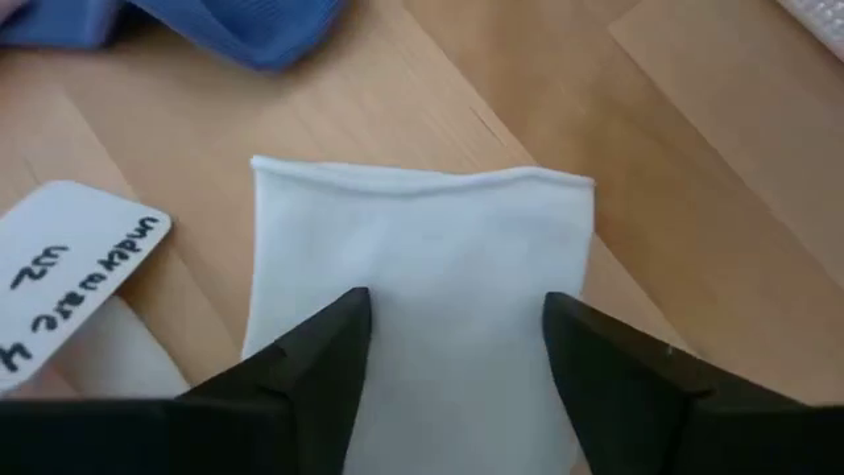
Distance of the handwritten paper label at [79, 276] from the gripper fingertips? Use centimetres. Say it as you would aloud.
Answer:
Nine centimetres.
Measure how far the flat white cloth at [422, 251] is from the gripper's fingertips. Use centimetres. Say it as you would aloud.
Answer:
Two centimetres.
